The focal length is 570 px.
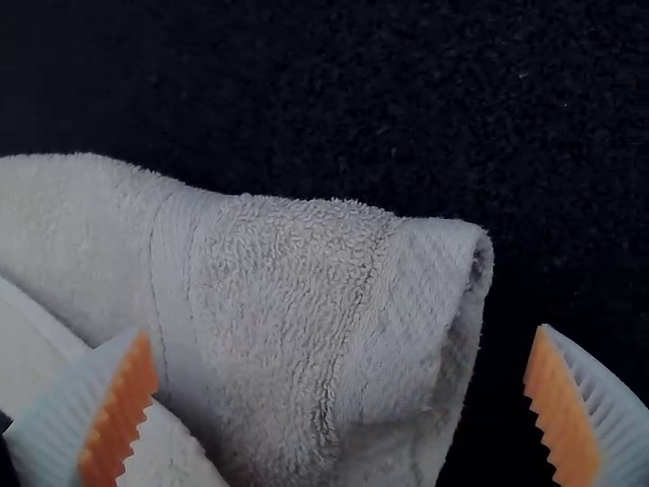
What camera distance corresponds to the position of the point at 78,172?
17.0 cm

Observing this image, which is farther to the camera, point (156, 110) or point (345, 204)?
point (156, 110)

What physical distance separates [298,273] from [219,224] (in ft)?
0.08

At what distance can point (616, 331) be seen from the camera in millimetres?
110

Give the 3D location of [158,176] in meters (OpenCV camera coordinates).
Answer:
(-0.052, -0.023, 0.160)

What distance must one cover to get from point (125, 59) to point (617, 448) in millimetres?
194

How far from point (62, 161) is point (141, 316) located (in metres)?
0.07

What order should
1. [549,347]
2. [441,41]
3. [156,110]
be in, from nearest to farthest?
[549,347] → [441,41] → [156,110]

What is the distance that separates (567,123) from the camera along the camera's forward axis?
0.382 feet

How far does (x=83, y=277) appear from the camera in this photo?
6.45 inches

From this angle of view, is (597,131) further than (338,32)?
No

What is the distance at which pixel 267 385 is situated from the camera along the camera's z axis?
0.12 meters

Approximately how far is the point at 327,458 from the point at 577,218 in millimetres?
77

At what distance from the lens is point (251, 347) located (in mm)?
126

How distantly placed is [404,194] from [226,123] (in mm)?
59

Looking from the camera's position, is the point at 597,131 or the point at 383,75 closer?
the point at 597,131

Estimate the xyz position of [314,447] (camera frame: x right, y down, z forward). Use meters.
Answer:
(-0.004, 0.043, 0.117)

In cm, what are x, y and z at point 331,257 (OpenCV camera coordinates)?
(0.0, 0.1, 11.9)

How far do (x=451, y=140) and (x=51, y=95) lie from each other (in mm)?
174

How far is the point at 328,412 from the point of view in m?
0.12

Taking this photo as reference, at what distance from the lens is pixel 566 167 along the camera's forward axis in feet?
0.38

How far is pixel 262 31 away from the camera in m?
0.15

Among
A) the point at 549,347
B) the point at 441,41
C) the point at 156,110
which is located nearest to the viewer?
the point at 549,347
